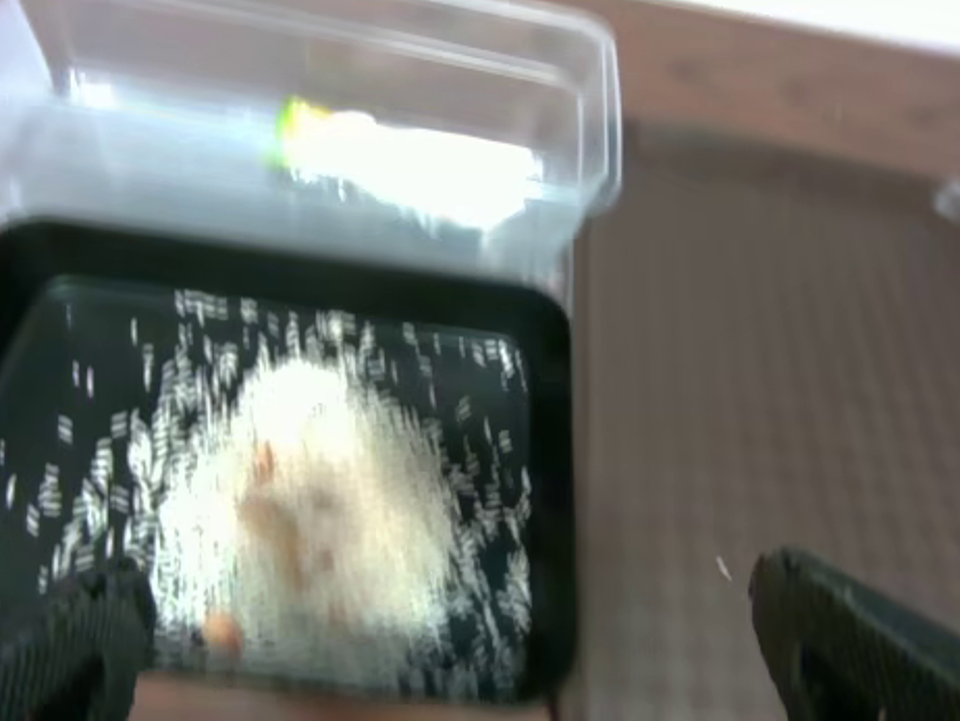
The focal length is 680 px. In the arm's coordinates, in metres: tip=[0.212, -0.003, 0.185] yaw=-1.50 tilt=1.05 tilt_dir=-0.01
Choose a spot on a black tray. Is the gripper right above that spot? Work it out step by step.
Black tray: at (61, 281)
Where the gripper would land: (365, 713)
Error right in the image ≈ -0.165 m
Error up in the image ≈ 0.185 m
Image right, in the arm's axes = (cos(yaw), sin(yaw)) = (cos(-1.50), sin(-1.50)) = (0.071, -0.997)
Image up, in the arm's axes = (-sin(yaw), cos(yaw)) = (0.997, 0.071)
Move = error right * image right + error up * image up = -0.165 * (0.071, -0.997) + 0.185 * (0.997, 0.071) = (0.173, 0.178) m
Target = tip + move = (0.212, -0.003) + (0.173, 0.178) = (0.385, 0.175) m
Length of the move = sqrt(0.173^2 + 0.178^2) = 0.248 m
Lined up (within 0.02 m)? 0.248 >= 0.02, so no
